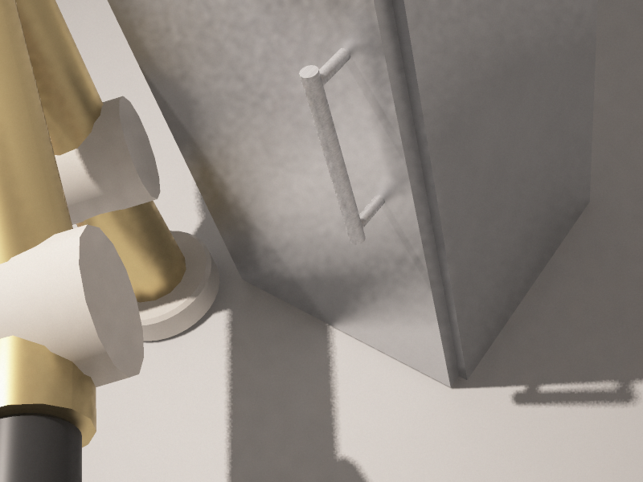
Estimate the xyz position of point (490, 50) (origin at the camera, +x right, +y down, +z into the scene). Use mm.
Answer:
(108, -122, 512)

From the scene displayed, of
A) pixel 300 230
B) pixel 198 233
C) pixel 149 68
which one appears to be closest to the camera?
pixel 149 68

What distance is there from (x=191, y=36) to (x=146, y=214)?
0.233 m

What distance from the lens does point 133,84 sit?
1.108m

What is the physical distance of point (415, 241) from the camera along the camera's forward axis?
0.554 metres

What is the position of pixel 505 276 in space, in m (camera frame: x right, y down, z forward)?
(0.157, 0.031, 0.683)

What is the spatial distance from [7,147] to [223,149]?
0.668 ft

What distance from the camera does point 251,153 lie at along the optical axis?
0.614 metres

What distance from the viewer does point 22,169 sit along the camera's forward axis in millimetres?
464

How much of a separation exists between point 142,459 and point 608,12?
748 millimetres

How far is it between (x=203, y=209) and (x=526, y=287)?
377 millimetres

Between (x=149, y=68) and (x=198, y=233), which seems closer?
(x=149, y=68)

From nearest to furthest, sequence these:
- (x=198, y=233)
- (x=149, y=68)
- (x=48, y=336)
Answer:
(x=48, y=336) → (x=149, y=68) → (x=198, y=233)

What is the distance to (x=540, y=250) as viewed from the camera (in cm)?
73.0

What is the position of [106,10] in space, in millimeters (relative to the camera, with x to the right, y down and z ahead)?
(-338, -364, 1260)

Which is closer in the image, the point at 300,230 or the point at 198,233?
the point at 300,230

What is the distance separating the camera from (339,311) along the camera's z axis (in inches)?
28.63

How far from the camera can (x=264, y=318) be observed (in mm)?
793

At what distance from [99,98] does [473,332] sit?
36.9 cm

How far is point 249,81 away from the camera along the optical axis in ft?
1.769

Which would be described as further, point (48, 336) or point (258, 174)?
point (258, 174)

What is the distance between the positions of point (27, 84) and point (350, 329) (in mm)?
370

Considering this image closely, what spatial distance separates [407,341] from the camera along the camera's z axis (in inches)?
26.84
